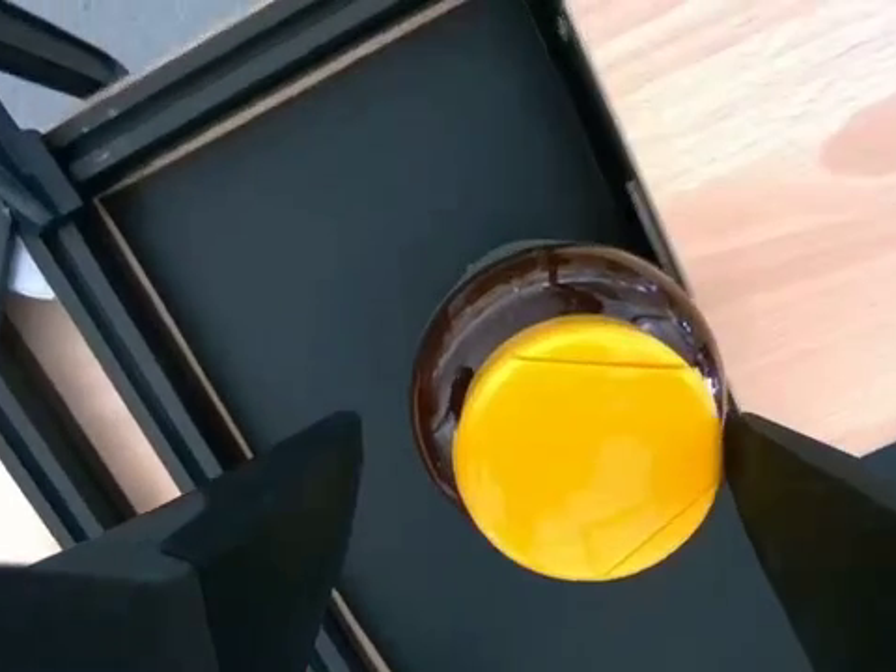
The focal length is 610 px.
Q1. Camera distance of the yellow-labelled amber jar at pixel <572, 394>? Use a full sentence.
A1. From the viewpoint of this photo, the yellow-labelled amber jar at pixel <572, 394> is 10.5 centimetres away.

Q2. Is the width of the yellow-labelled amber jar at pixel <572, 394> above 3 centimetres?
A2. Yes

